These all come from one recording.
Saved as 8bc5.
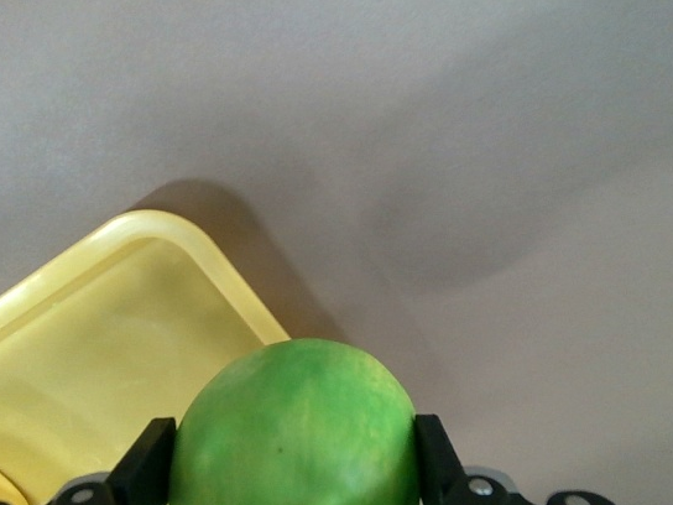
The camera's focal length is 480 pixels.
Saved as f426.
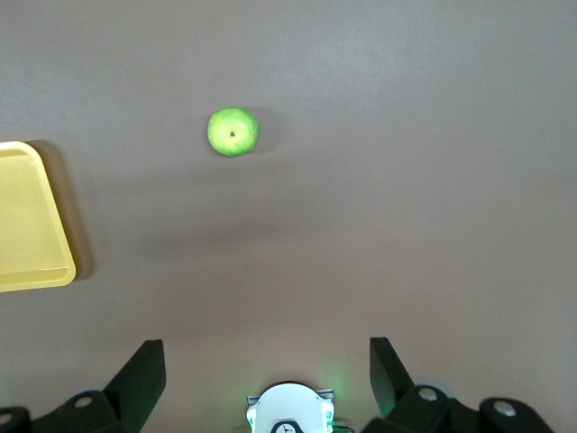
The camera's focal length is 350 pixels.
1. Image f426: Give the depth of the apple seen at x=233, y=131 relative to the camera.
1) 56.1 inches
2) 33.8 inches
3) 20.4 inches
3) 20.4 inches
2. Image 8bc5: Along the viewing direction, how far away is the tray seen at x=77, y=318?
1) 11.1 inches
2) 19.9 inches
1) 11.1 inches
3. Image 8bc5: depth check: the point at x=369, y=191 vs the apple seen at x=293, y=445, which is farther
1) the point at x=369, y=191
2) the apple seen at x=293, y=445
1) the point at x=369, y=191
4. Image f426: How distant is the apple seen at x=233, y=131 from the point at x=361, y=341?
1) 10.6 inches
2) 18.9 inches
2) 18.9 inches
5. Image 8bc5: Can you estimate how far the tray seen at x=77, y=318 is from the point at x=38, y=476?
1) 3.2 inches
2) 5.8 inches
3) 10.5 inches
2) 5.8 inches
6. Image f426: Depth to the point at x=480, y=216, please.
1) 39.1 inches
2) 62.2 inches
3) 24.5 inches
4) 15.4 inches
3) 24.5 inches
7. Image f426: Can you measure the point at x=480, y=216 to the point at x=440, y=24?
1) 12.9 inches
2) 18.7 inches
1) 12.9 inches
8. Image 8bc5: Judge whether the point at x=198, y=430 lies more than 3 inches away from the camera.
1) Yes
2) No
1) Yes
